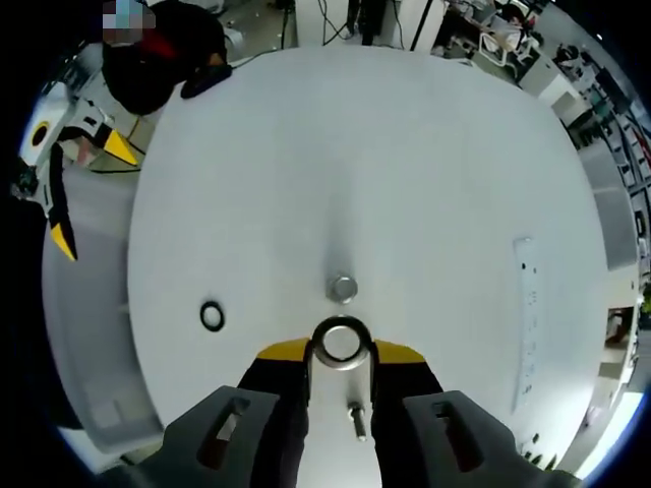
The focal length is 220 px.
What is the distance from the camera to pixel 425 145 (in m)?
0.249

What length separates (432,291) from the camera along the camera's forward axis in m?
0.214

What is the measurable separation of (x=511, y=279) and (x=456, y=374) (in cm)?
14.7

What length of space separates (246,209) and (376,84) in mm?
280

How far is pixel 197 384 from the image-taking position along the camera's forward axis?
0.186 meters

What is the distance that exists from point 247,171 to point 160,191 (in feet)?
0.479

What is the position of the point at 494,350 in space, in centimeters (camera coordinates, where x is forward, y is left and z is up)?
(20.2, -21.2, -13.4)

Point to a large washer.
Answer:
[342, 326]

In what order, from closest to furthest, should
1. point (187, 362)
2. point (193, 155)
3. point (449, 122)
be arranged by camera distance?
point (187, 362), point (193, 155), point (449, 122)

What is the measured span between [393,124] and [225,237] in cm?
25.8

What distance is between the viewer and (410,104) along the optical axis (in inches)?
10.40

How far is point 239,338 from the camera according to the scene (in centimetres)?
20.0

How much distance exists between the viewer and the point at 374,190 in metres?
0.233

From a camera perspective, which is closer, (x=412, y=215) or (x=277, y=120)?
(x=412, y=215)

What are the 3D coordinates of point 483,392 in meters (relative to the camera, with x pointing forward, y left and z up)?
(0.190, -0.205, -0.196)

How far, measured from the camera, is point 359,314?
0.684 feet

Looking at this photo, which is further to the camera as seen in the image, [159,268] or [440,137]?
[440,137]

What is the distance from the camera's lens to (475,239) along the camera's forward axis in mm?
227
